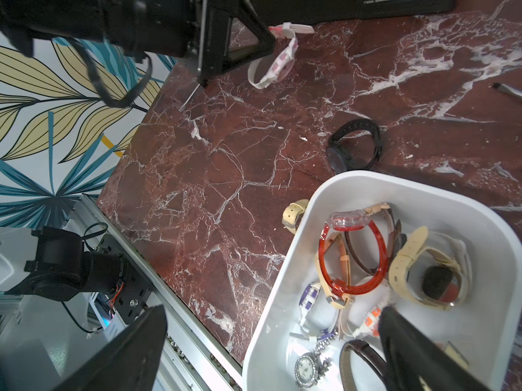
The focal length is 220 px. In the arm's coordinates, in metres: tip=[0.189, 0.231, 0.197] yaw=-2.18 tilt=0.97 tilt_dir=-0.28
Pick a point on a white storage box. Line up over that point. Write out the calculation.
White storage box: pixel (479, 326)
Where the gripper would land: (334, 308)
Error right in the picture ≈ 0.118 m
Error up in the picture ≈ -0.012 m
Picture right, in the arm's axes = (cos(yaw), sin(yaw)) = (cos(-2.18), sin(-2.18)) = (-0.572, -0.820)
Picture up, in the arm's axes = (-sin(yaw), cos(yaw)) = (0.820, -0.572)
Move = error right × picture right + error up × picture up = 0.118 × (-0.572, -0.820) + (-0.012) × (0.820, -0.572) = (-0.077, -0.090) m
Target = tip + move = (0.189, 0.231) + (-0.077, -0.090) = (0.112, 0.141) m
Distance to move = √((-0.077)² + (-0.090)²) = 0.118 m
Lined up before the move (within 0.02 m)? 0.118 ≥ 0.02, so no
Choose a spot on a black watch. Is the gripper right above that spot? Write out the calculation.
Black watch: pixel (342, 160)
Where the gripper would land: (334, 308)
Error right in the picture ≈ 0.030 m
Error up in the picture ≈ 0.148 m
Picture right, in the arm's axes = (cos(yaw), sin(yaw)) = (cos(-2.18), sin(-2.18)) = (-0.572, -0.820)
Picture up, in the arm's axes = (-sin(yaw), cos(yaw)) = (0.820, -0.572)
Move = error right × picture right + error up × picture up = 0.030 × (-0.572, -0.820) + 0.148 × (0.820, -0.572) = (0.104, -0.109) m
Target = tip + move = (0.189, 0.231) + (0.104, -0.109) = (0.293, 0.122) m
Distance to move = √(0.104² + (-0.109)²) = 0.151 m
Lined up (within 0.02 m)? 0.151 ≥ 0.02, so no
